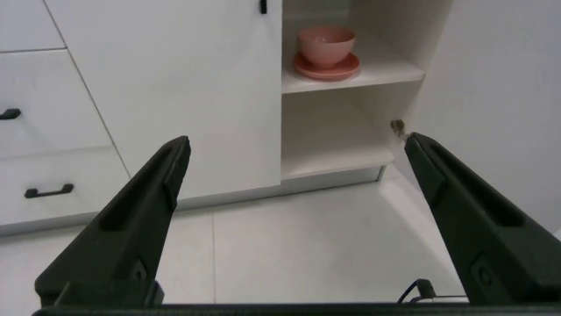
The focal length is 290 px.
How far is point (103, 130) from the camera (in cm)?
62.1
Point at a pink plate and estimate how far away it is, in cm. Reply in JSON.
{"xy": [345, 68], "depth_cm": 70.0}
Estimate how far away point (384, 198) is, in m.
0.95
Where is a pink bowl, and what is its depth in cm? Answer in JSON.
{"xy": [330, 35], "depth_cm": 76.2}
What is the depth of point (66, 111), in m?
0.58
